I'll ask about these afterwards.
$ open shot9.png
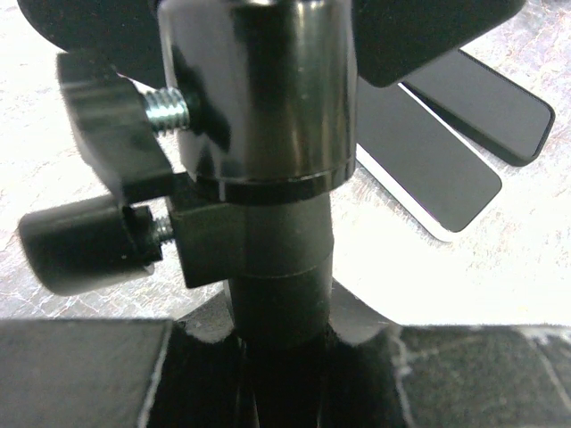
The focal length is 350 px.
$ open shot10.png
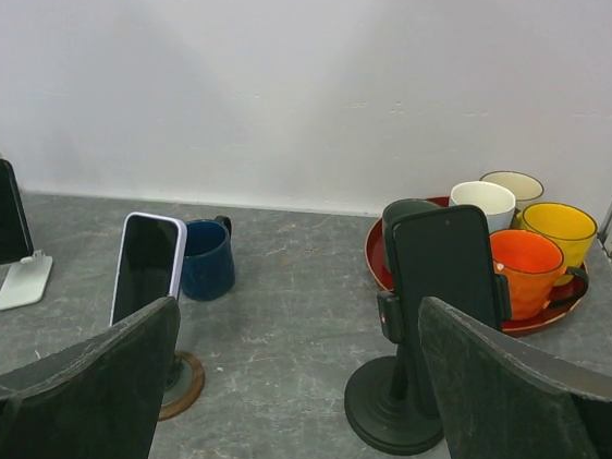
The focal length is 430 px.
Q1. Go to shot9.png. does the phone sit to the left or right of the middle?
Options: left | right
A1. right

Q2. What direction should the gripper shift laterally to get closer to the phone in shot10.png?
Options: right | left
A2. left

